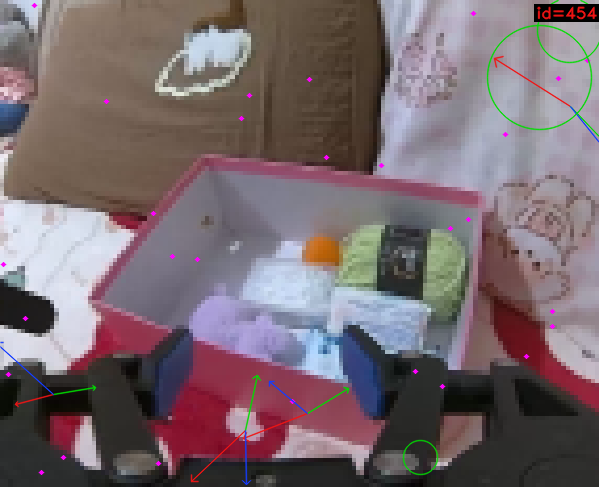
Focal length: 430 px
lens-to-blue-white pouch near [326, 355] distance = 36.2 centimetres
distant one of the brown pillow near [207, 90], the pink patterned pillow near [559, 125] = the brown pillow
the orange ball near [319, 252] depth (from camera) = 43.2 centimetres
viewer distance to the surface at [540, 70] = 29.7 centimetres
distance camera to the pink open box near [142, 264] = 38.0 centimetres
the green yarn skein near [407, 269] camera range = 36.3 centimetres
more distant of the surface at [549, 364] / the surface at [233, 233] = the surface at [233, 233]
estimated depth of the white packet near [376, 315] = 35.7 centimetres
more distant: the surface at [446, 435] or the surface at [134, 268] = the surface at [134, 268]
